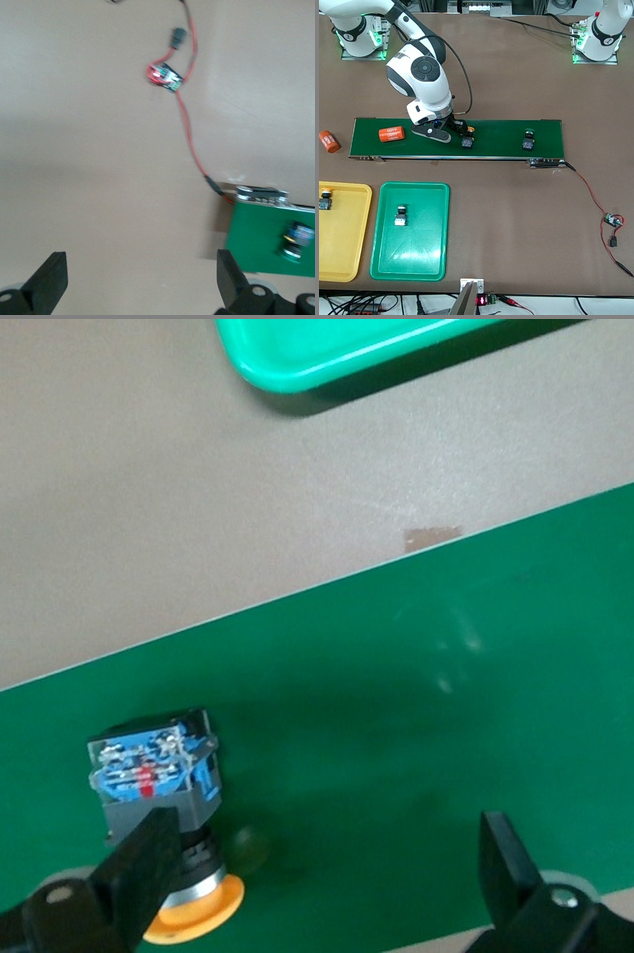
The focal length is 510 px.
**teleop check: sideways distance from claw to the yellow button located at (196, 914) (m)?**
0.047 to the left

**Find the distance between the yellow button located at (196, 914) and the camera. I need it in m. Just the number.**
0.172

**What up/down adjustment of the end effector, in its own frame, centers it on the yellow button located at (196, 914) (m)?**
0.035 down

